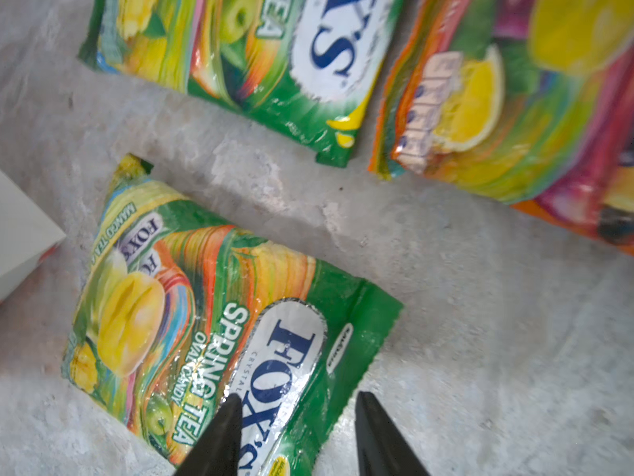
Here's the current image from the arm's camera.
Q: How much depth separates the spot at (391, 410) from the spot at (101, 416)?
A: 3.2 cm
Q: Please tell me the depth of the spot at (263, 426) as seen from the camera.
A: 12.0 cm
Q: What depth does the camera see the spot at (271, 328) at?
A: 11.7 cm
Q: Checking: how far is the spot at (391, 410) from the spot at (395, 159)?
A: 10.9 cm
